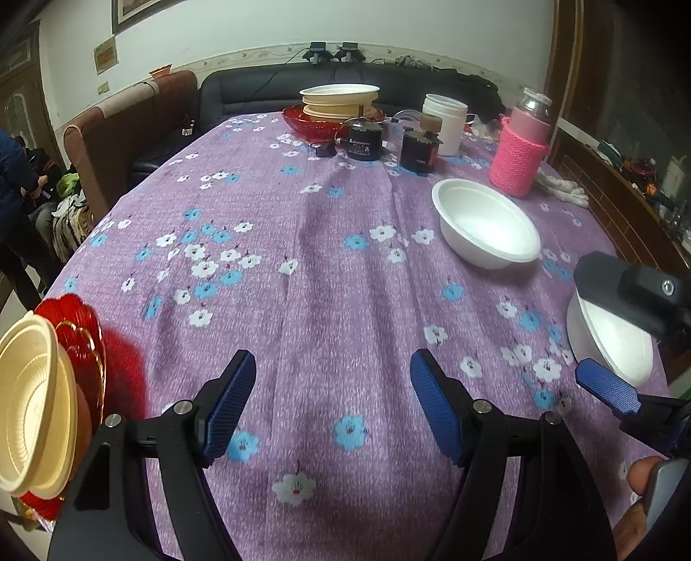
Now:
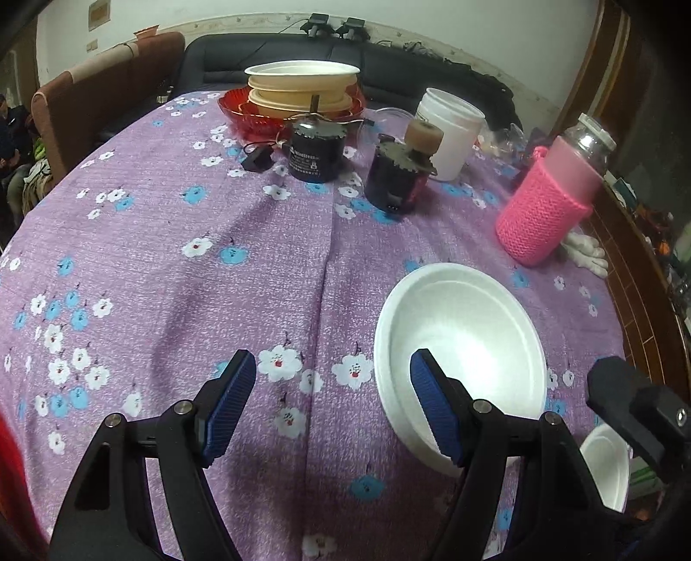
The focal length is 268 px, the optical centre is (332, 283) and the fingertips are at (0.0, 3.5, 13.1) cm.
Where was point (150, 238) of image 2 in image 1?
[270, 190]
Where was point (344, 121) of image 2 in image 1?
[377, 122]
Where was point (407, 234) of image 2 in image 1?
[433, 181]
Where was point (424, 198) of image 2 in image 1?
[439, 164]
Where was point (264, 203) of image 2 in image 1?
[343, 170]
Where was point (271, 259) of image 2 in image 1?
[360, 192]
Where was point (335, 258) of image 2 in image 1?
[396, 190]
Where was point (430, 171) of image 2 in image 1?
[439, 143]
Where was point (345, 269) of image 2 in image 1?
[404, 195]
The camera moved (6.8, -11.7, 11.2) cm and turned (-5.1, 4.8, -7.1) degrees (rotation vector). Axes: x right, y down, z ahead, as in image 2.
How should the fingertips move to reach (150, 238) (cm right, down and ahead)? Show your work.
Same point in image 1: (270, 190)
Lens distortion: too large to triangulate
Depth by eye ~ 18.9 cm
Right of the camera ~ -15.7 cm
Down from the camera ~ -3.9 cm
Offset = (right, down, depth) - fingertips = (-15.7, -3.9, 18.9) - (0.0, 3.5, 13.1) = (-15.7, -7.4, 5.8) cm
Between the fingers? no
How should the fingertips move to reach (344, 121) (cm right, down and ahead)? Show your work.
Same point in image 1: (377, 122)
Lens distortion: too large to triangulate
Depth by eye ~ 26.0 cm
Right of the camera ~ 1.4 cm
Down from the camera ~ -18.2 cm
Offset = (right, down, depth) - fingertips = (1.4, -18.2, 26.0) - (0.0, 3.5, 13.1) = (1.4, -21.7, 12.9) cm
Between the fingers? no
